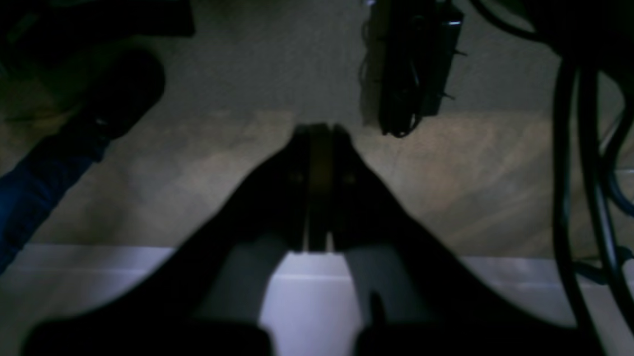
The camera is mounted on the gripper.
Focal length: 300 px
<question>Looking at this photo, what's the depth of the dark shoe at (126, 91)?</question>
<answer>approx. 68.7 cm</answer>
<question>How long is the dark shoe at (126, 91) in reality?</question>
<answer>approx. 20.0 cm</answer>
